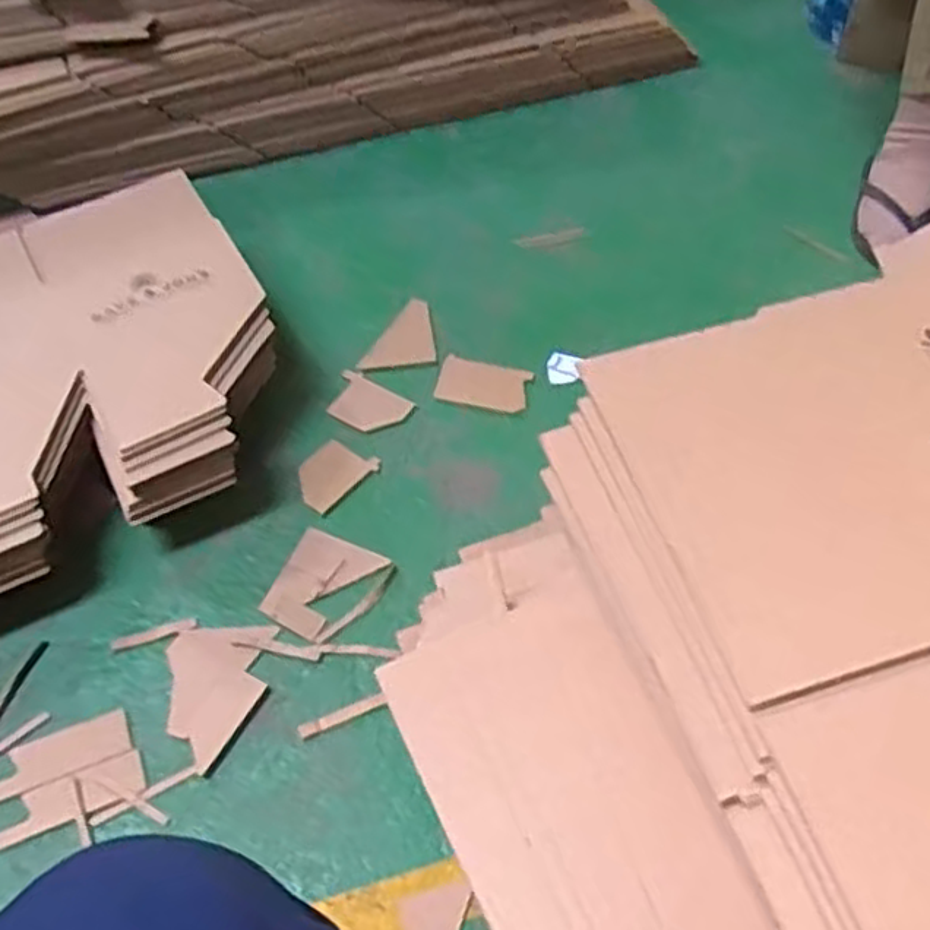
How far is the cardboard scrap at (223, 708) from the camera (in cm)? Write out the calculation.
Edge pixels: (202, 628), (202, 776)
Physical span ≈ 12.9 cm
Apparent span = 776 - 628 = 148 px
Focal length ≈ 930 px
Depth = focal length * physical span / apparent span = 930 * 12.9 / 148 = 81.1 cm
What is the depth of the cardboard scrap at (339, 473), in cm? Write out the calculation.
Edge pixels: (312, 510), (375, 457)
Physical span ≈ 8.5 cm
Apparent span = sqrt((375 - 312)^2 + (510 - 457)^2) = 82 px
Depth = focal length * physical span / apparent span = 930 * 8.5 / 82 = 96.4 cm
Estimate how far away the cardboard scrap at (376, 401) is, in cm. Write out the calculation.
Edge pixels: (343, 375), (412, 412)
Physical span ≈ 8.6 cm
Apparent span = sqrt((412 - 343)^2 + (412 - 375)^2) = 78 px
Depth = focal length * physical span / apparent span = 930 * 8.6 / 78 = 102.5 cm
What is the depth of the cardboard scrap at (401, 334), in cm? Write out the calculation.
Edge pixels: (359, 361), (437, 360)
Physical span ≈ 9.2 cm
Apparent span = sqrt((437 - 359)^2 + (361 - 360)^2) = 78 px
Depth = focal length * physical span / apparent span = 930 * 9.2 / 78 = 109.7 cm
